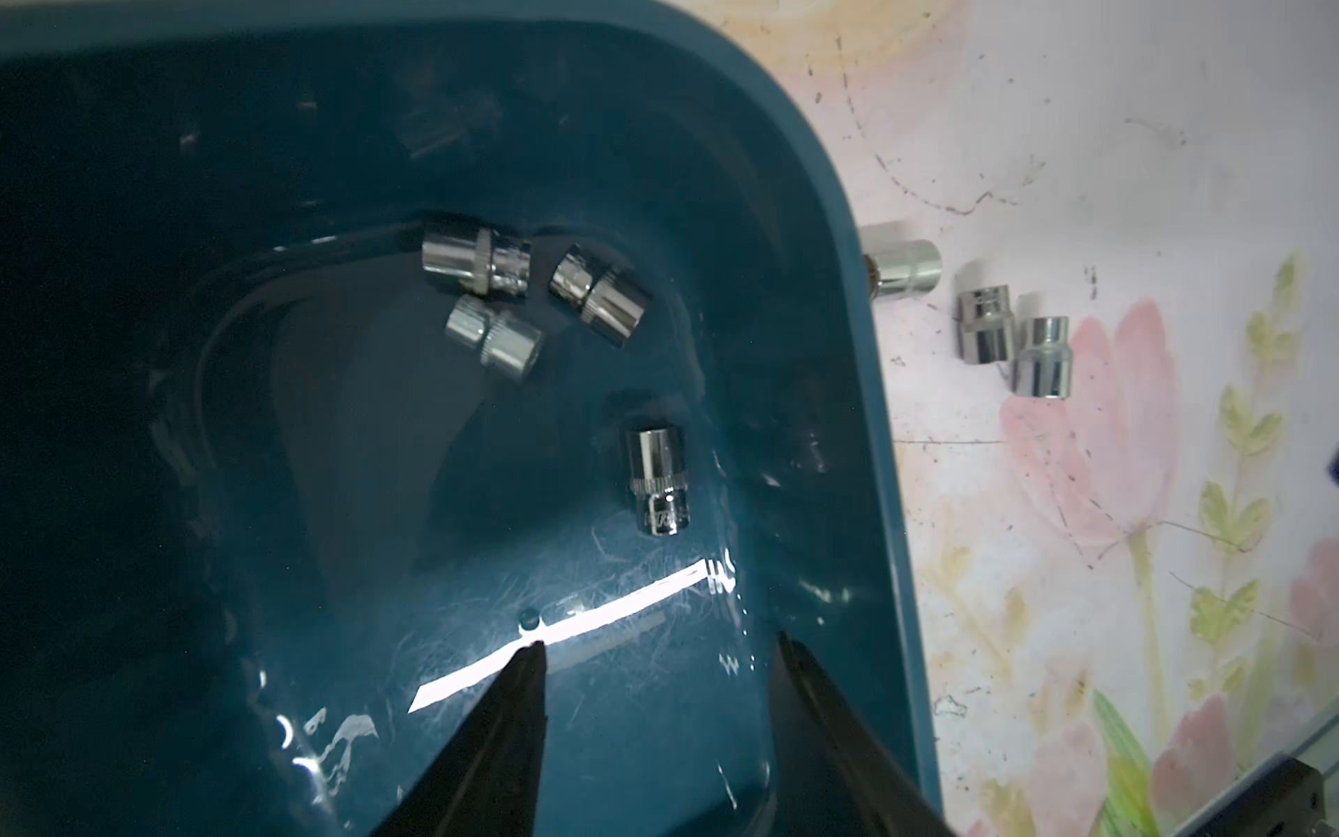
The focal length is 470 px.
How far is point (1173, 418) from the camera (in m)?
0.22
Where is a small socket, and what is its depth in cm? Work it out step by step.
Position in the image: (987, 318)
Edges: (982, 289), (991, 362)
Apparent span = √((991 - 982)² + (362 - 289)²) = 74 px
Real span ≈ 2.5 cm
Distance from the camera = focal length · real span / apparent span = 470 · 2.5 / 74 = 15.9 cm
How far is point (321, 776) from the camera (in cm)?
12.9
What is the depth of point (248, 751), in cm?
11.9
